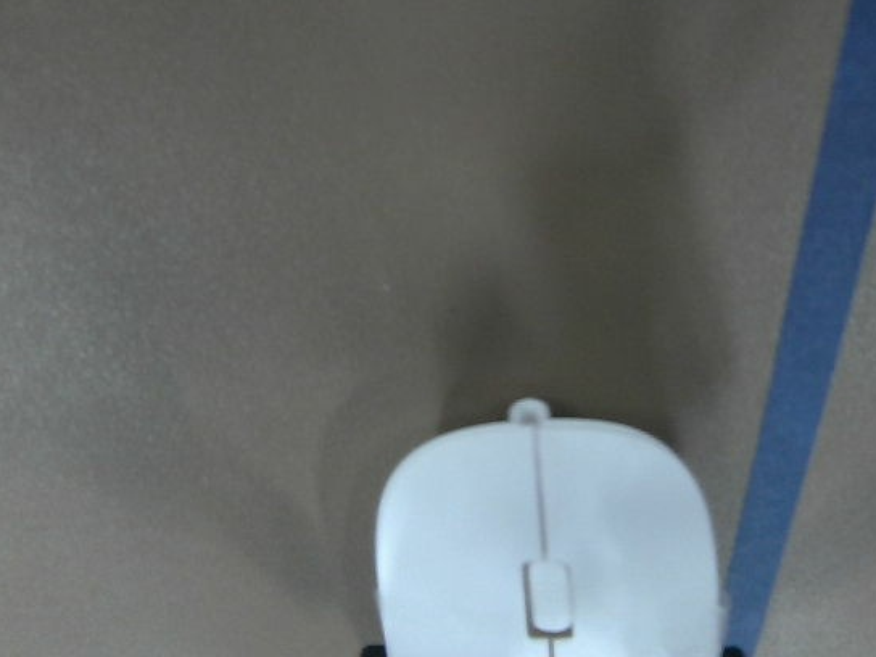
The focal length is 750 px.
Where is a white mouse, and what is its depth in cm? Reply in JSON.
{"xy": [540, 535], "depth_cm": 12.6}
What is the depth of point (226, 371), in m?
0.12
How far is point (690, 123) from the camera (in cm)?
10.0
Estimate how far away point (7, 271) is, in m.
0.11
